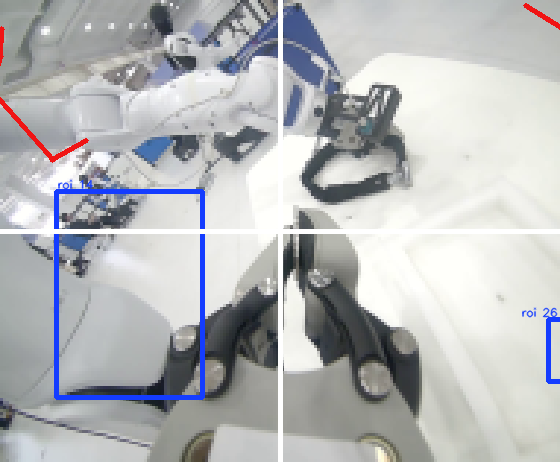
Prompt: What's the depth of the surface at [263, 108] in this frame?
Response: 33.4 centimetres.

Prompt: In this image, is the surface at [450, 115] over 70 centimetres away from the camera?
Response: No.

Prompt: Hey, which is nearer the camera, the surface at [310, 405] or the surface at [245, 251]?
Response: The surface at [310, 405].

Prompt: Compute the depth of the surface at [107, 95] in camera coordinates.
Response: 35.6 centimetres.

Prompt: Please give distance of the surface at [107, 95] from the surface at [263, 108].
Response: 27.0 centimetres.

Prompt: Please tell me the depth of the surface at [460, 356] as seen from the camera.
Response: 20.1 centimetres.

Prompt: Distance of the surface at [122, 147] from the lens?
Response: 39.8 centimetres.

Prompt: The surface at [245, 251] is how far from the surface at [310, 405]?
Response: 170.3 centimetres.

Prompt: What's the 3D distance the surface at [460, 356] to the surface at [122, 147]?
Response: 56.7 centimetres.

